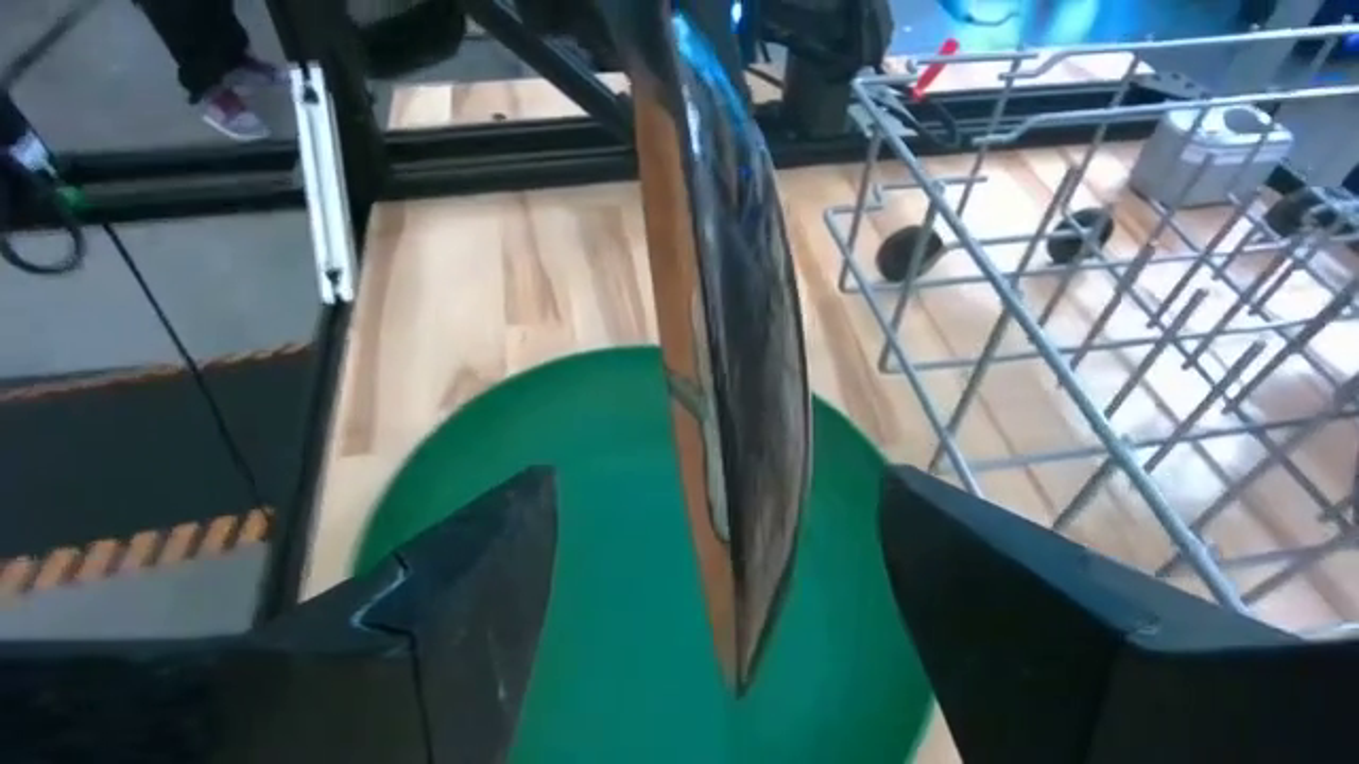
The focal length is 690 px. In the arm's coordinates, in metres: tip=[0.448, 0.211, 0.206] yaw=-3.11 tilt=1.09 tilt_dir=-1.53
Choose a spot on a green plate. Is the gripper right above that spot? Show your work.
Green plate: pixel (629, 701)
Where the gripper would land: (742, 499)
Offset right in the image ≈ -0.033 m
Offset up in the image ≈ 0.032 m, after correcting for the viewing angle (in raw pixels, the point is below the landing spot)
Image right, in the arm's axes = (cos(yaw), sin(yaw)) = (cos(-3.11), sin(-3.11)) = (-1.000, -0.032)
Image up, in the arm's axes = (-sin(yaw), cos(yaw)) = (0.032, -1.000)
Move = offset right × image right + offset up × image up = -0.033 × (-1.000, -0.032) + 0.032 × (0.032, -1.000) = (0.034, -0.031) m
Target = tip + move = (0.448, 0.211) + (0.034, -0.031) = (0.482, 0.180) m
Length of the move = √(0.034² + (-0.031)²) = 0.046 m
Lined up (within 0.02 m)? 0.046 ≥ 0.02, so no
